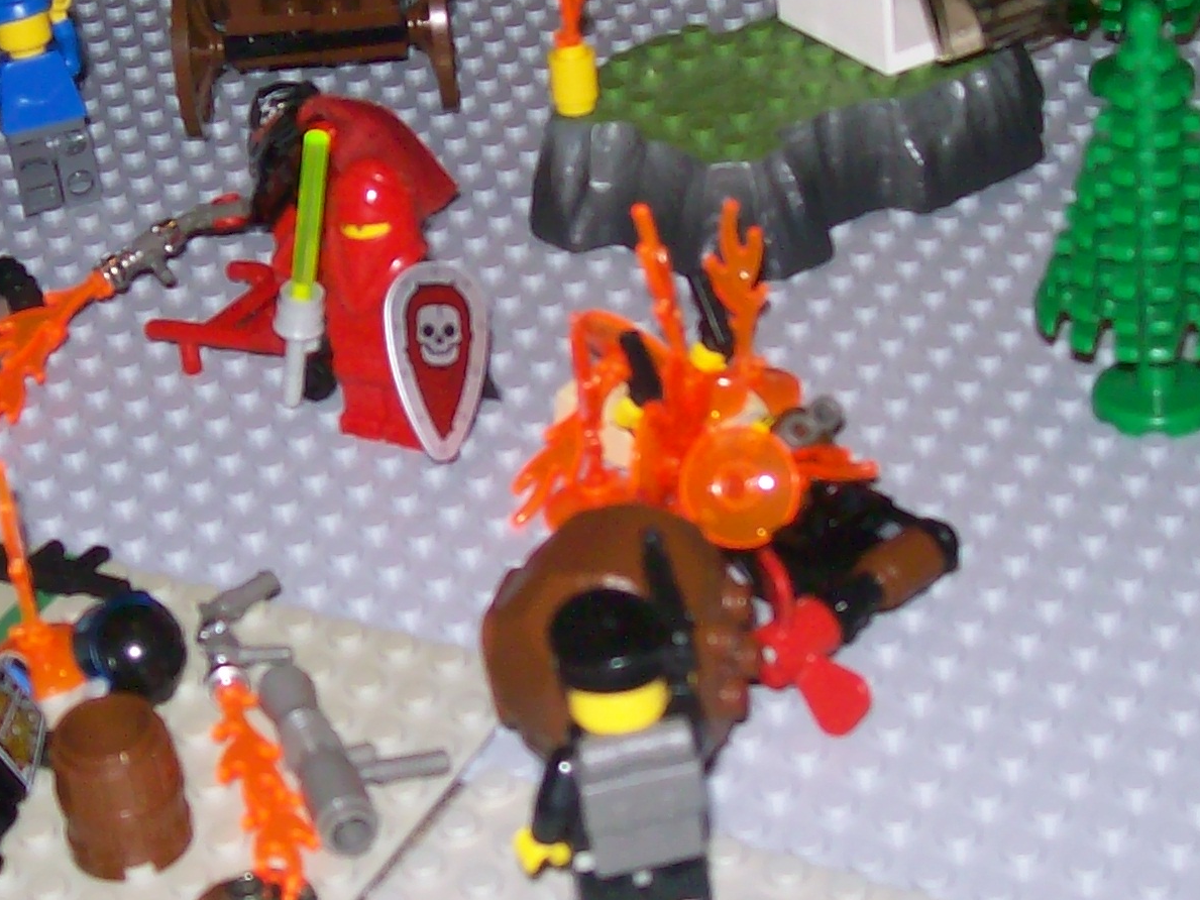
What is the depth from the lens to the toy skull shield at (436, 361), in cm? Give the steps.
Opposite edges: (436, 261), (436, 461)
Real size across the view ≈ 3.0 cm
Apparent size = 461 - 261 = 200 px
Focal length ≈ 2700 px
Depth = focal length × real size / apparent size = 2700 × 3.0 / 200 = 40.5 cm
